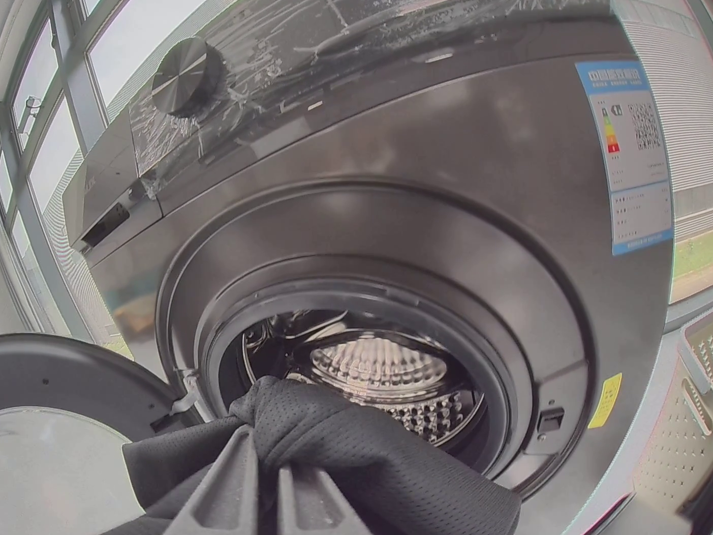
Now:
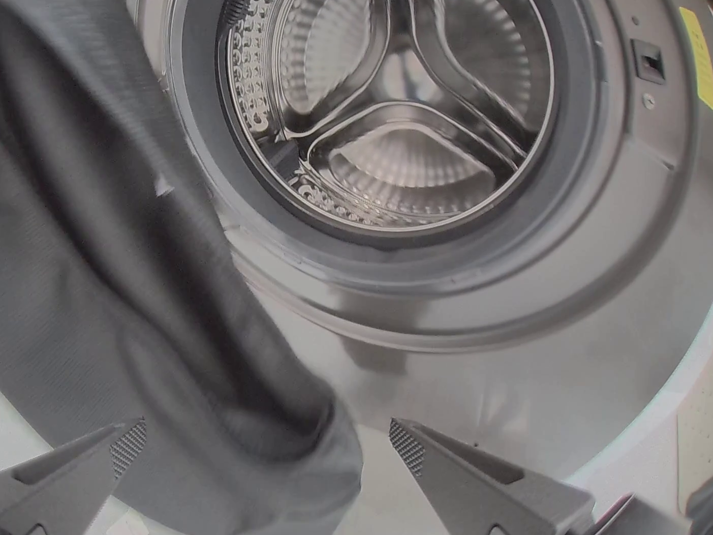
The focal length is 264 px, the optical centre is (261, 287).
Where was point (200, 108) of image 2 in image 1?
[229, 399]
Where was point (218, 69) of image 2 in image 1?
[239, 361]
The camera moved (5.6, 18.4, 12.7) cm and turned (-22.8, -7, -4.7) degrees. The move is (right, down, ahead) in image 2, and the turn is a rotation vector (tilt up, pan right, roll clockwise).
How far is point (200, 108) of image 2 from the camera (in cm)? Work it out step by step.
In image 1: (229, 399)
Lens distortion: too large to triangulate
Estimated depth ≈ 22.9 cm
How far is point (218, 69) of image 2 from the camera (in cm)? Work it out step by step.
In image 1: (239, 361)
Lens distortion: too large to triangulate
Estimated depth ≈ 22.5 cm
